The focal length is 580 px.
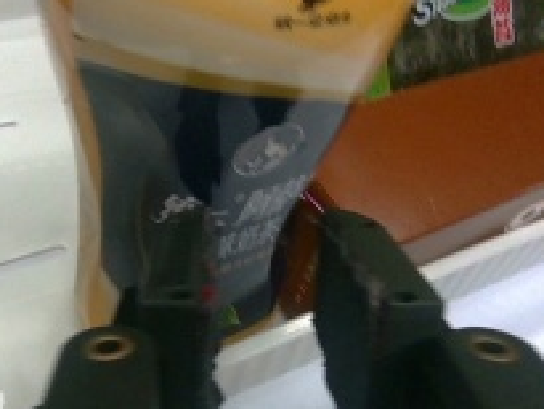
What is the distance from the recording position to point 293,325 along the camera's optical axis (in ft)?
0.48

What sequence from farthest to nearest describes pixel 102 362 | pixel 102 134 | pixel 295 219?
pixel 295 219 > pixel 102 134 > pixel 102 362

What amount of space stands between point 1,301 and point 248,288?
0.282ft

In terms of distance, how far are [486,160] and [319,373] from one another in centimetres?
7.9

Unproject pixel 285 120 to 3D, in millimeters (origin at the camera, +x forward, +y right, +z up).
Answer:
(93, 2, 13)

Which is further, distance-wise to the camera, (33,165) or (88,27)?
(33,165)

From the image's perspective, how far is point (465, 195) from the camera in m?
0.16

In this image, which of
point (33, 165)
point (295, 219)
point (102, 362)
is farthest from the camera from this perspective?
point (33, 165)

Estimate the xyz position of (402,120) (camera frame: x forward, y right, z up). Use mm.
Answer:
(173, 37, 24)

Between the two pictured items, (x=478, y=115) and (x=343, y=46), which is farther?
(x=478, y=115)

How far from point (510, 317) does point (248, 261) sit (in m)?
0.13

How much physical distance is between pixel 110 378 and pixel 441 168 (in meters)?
0.12

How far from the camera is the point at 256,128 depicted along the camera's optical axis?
9.2 centimetres

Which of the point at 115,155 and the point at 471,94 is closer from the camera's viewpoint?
the point at 115,155

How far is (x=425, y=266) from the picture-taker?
164mm

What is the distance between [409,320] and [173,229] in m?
0.04

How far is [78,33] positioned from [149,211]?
0.03 m

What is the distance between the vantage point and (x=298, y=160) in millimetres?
105

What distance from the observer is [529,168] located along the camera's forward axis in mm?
169

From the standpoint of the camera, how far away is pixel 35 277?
176 millimetres

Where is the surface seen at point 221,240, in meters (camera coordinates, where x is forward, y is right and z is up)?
(0.104, -0.009, -0.007)

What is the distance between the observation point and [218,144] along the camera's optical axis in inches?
3.69

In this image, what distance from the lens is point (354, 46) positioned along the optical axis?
0.09 meters
